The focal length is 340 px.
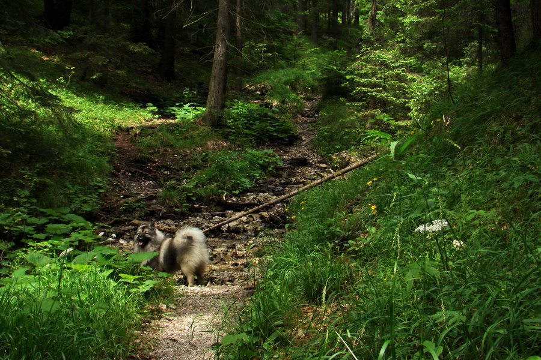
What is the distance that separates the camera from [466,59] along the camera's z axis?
8977 mm

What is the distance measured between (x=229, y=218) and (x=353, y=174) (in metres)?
2.48

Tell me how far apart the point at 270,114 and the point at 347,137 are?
368 centimetres

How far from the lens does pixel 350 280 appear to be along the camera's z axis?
3100 mm

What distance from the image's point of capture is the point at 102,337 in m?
2.55

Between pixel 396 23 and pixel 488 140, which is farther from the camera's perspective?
pixel 396 23

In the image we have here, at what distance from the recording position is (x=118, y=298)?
304 centimetres

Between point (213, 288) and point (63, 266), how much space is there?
172 centimetres

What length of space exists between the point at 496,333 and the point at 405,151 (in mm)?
4324

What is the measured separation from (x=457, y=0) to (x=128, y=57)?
14084 millimetres

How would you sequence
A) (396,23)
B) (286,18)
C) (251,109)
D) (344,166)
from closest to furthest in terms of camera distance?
1. (344,166)
2. (251,109)
3. (396,23)
4. (286,18)

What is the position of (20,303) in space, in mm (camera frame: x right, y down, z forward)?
(-1843, 914, 2484)

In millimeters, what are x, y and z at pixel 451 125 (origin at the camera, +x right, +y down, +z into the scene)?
(2827, -849, 5266)

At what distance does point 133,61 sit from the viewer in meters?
16.4

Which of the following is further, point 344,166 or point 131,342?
point 344,166

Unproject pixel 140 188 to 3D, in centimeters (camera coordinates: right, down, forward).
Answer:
(-300, 19, 778)

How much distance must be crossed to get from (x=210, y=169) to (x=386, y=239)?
5773mm

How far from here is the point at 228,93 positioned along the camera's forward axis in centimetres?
1434

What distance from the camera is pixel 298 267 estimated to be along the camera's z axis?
356 cm

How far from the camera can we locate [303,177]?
9.08m

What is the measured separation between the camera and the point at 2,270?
10.8ft

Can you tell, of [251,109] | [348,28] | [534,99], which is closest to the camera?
[534,99]
